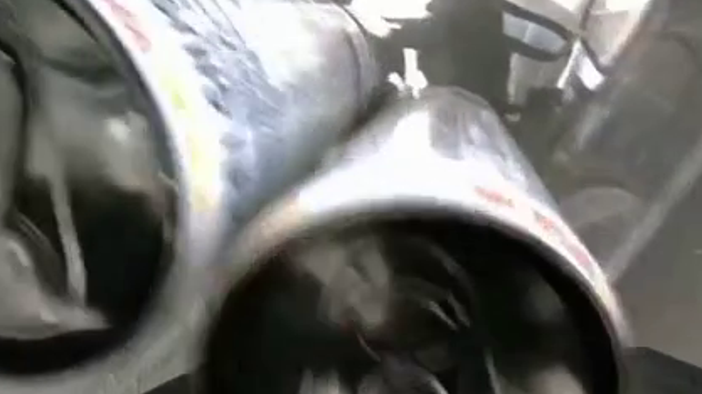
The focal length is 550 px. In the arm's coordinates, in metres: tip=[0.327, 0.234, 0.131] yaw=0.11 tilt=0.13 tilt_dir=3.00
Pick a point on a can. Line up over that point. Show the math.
Can: at (406, 374)
Going straight down, the gripper lands at: (449, 373)
Error right in the picture ≈ -0.005 m
Error up in the picture ≈ 0.018 m
Picture right, in the arm's axes = (cos(yaw), sin(yaw)) = (cos(0.11), sin(0.11)) = (0.994, 0.110)
Picture up, in the arm's axes = (-sin(yaw), cos(yaw)) = (-0.110, 0.994)
Move = error right × picture right + error up × picture up = -0.005 × (0.994, 0.110) + 0.018 × (-0.110, 0.994) = (-0.007, 0.017) m
Target = tip + move = (0.327, 0.234) + (-0.007, 0.017) = (0.320, 0.251) m
Length of the move = √((-0.007)² + 0.017²) = 0.018 m
Lined up already (within 0.02 m)? 0.018 < 0.02, so yes
